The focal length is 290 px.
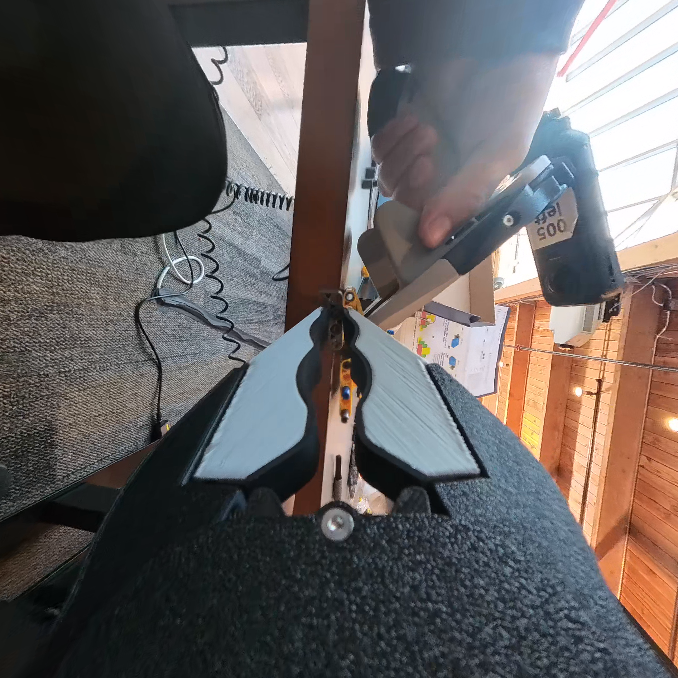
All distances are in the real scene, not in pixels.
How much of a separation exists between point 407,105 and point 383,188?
0.046 metres

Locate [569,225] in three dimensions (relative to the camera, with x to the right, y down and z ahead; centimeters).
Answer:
(15.1, -7.3, 18.8)

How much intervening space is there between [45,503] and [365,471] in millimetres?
911

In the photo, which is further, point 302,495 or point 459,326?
point 459,326

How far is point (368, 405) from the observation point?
0.266 ft

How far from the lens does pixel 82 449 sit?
0.718 meters

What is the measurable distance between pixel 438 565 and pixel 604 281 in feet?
0.725

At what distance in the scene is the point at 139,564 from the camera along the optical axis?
49mm

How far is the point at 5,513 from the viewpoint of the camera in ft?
1.885

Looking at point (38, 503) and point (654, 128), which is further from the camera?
point (654, 128)

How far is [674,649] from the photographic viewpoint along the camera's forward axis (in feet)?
8.178

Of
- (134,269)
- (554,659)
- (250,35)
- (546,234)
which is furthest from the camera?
(134,269)

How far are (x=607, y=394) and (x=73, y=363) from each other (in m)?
4.877

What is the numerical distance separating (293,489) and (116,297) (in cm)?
92.1

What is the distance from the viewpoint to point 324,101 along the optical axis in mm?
166

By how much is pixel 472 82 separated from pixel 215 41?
69.8 cm

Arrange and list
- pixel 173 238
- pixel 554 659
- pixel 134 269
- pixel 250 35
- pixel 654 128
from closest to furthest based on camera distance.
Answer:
pixel 554 659, pixel 250 35, pixel 134 269, pixel 173 238, pixel 654 128

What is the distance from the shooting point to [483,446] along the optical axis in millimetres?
70

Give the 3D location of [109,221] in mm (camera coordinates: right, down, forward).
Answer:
(-109, -56, 138)

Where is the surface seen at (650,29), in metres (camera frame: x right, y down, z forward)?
(4.794, -4.743, 4.459)

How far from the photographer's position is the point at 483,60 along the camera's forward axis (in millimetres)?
153

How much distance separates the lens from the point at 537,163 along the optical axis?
6.48 inches

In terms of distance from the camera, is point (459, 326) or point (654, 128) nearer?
point (459, 326)
